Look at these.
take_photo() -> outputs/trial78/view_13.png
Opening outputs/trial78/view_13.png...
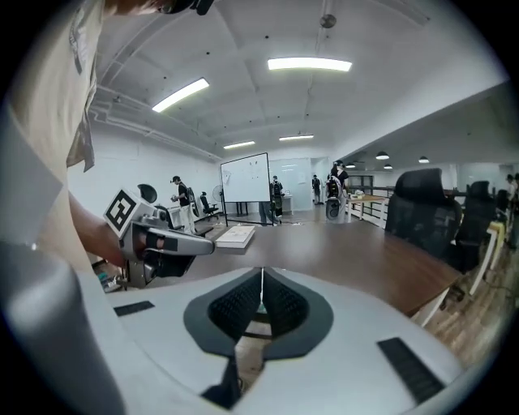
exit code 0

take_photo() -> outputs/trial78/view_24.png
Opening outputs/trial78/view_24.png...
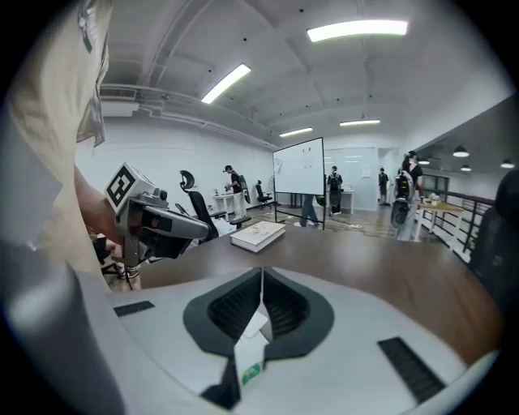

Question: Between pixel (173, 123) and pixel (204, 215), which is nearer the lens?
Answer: pixel (204, 215)

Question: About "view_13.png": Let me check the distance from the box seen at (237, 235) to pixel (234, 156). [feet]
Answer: 18.4 feet

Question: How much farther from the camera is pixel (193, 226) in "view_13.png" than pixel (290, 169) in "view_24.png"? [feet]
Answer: 3.8 feet

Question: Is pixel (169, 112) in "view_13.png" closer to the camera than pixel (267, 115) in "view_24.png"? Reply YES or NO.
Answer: YES

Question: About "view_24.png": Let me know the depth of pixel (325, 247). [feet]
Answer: 1.6 feet

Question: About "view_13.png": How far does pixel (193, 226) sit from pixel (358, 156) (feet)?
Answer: 23.2 feet

